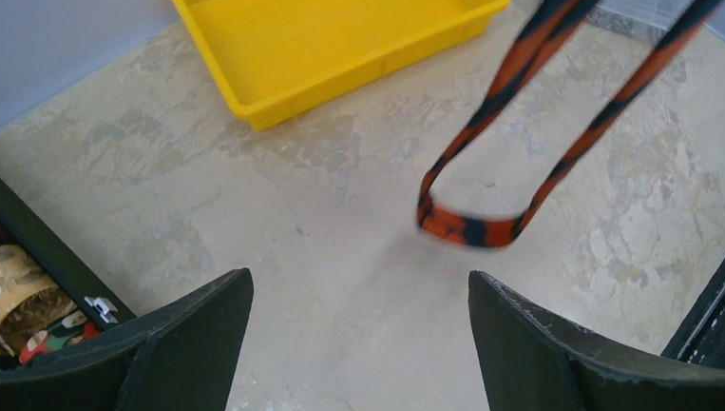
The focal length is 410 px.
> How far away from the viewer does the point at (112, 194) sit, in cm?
The depth is 46.7cm.
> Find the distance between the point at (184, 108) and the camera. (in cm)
Somewhere near 50.7cm.
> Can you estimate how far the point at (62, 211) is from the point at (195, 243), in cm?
Roughly 15.2cm in a straight line.
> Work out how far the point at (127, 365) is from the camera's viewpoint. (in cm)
About 7.5cm from the camera.
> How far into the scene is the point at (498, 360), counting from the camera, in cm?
I'd say 10.9cm.
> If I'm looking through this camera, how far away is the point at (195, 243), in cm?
The camera is 45.0cm from the point at (195, 243).
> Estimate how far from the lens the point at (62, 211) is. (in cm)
Roughly 45.8cm from the viewpoint.
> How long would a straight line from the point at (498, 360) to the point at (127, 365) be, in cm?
About 8.8cm apart.
